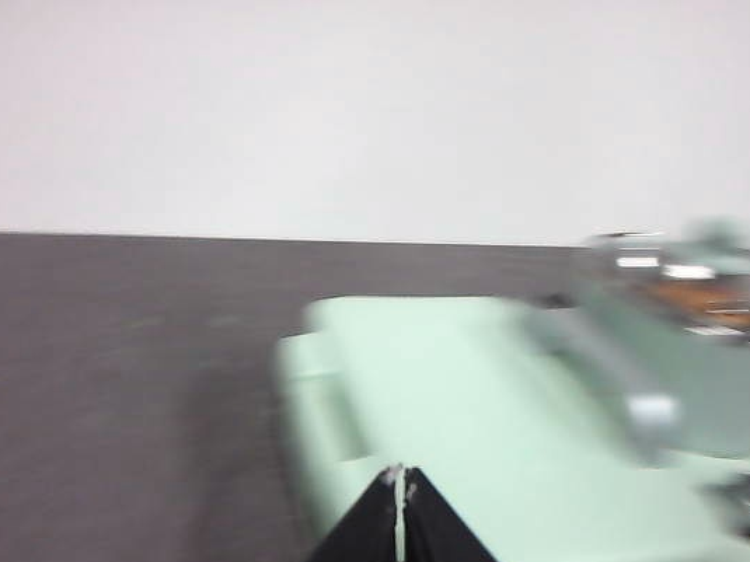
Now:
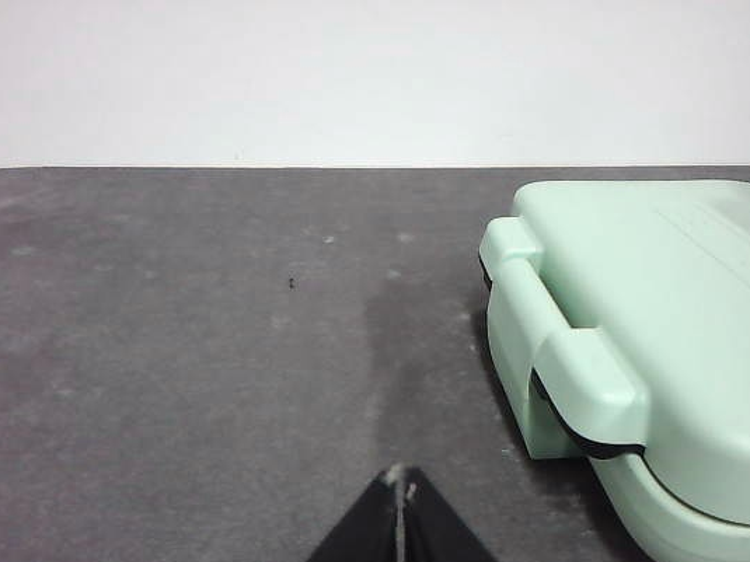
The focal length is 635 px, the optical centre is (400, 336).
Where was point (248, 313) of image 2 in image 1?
[58, 413]
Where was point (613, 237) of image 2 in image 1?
[390, 360]
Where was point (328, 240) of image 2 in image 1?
[143, 324]
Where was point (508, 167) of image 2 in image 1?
[321, 241]
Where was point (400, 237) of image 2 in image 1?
[215, 320]
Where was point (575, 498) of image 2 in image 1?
out of view
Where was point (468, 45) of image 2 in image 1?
[281, 133]
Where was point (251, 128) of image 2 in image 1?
[59, 196]
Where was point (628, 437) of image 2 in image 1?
hidden
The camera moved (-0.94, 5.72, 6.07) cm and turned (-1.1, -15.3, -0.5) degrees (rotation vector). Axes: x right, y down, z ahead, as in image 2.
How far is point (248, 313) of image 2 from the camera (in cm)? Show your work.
Same point in image 1: (58, 413)
Lens distortion: small
Without the rotation = (58, 413) rotated by (1.1, 15.3, 0.5) degrees = (253, 392)
Shift in y = 392 - 313 = 79 px
Pixels from centre = 392 - 336 = 56 px
Depth = (focal length * move down - pixels from centre * move ahead) / shift = (635 * 5.72 - 56 * 6.07) / 79 = (3632.2 - 339.92) / 79 = 3292.28 / 79 = 41.7 cm
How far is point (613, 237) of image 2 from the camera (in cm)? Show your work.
Same point in image 1: (390, 360)
Lens distortion: small
Without the rotation = (390, 360) rotated by (1.1, 15.3, 0.5) degrees = (563, 349)
Shift in y = 349 - 237 = 112 px
Pixels from centre = 349 - 336 = 13 px
Depth = (focal length * move down - pixels from centre * move ahead) / shift = (635 * 5.72 - 13 * 6.07) / 112 = (3632.2 - 78.91) / 112 = 3553.29 / 112 = 31.7 cm
